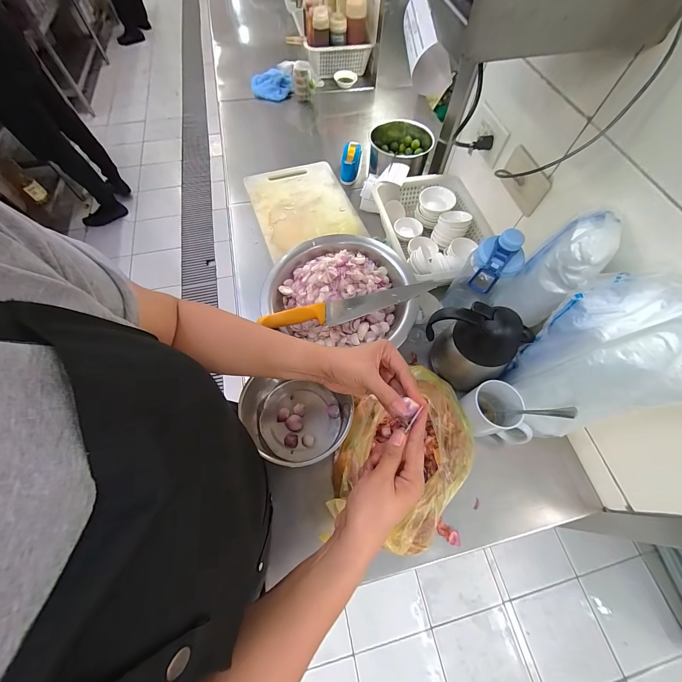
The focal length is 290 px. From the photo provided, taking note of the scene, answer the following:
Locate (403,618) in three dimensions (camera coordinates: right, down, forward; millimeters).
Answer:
(236, 1050, 1106)

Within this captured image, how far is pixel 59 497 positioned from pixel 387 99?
142.2 centimetres

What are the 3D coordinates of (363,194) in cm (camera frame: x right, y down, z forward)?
(6.1, -39.2, 78.2)

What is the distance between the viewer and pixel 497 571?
3.925 ft

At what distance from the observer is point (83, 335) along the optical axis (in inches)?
7.82

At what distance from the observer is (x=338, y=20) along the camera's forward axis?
1018 millimetres

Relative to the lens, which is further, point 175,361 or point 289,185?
point 289,185

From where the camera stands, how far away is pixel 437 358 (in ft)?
1.977

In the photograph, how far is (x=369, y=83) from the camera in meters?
1.146

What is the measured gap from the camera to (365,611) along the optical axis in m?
1.141

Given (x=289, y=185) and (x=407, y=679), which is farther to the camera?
(x=407, y=679)

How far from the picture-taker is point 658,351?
32.8 centimetres

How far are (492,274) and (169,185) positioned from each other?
2366 millimetres

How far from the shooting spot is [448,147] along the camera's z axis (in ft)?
2.486

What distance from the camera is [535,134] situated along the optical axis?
1.734ft

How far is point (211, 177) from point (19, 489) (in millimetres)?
2513

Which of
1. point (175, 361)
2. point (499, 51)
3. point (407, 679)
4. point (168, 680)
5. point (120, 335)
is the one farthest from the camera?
point (407, 679)

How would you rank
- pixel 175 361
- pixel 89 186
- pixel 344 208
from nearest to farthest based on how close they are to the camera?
pixel 175 361 → pixel 344 208 → pixel 89 186

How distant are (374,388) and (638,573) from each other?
1603 millimetres

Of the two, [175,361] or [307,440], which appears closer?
[175,361]

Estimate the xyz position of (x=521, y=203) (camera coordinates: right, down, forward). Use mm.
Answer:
(356, -271, 578)

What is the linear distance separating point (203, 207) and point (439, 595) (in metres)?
2.521

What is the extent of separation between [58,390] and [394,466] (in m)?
0.287
